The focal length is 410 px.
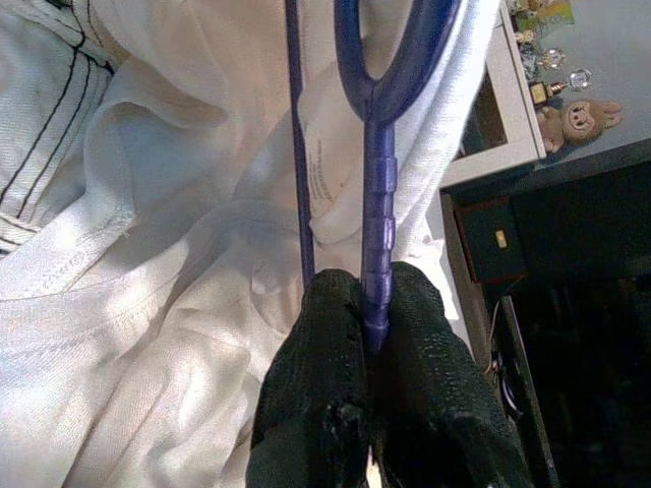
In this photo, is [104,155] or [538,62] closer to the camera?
[104,155]

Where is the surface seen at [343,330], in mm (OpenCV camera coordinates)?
(3, 15, 69)

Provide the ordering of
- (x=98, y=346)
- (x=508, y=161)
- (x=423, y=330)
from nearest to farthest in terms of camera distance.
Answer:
(x=423, y=330) → (x=98, y=346) → (x=508, y=161)

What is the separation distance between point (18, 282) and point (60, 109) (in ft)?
0.197

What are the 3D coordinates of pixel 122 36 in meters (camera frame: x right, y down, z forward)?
(-0.078, -0.078, 0.156)

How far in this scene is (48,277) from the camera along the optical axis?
0.388 ft

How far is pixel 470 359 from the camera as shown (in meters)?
0.065

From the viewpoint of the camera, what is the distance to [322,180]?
0.437 ft

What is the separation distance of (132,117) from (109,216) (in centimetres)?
4.4

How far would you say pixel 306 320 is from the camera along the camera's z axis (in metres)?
0.073

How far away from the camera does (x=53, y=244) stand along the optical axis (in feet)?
0.403

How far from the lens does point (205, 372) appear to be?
0.492 feet

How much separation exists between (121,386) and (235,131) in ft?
0.391

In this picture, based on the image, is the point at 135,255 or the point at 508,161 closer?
the point at 135,255

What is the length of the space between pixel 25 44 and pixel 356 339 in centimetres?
14.3

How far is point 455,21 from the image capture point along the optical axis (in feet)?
0.198

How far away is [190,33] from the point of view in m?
0.178
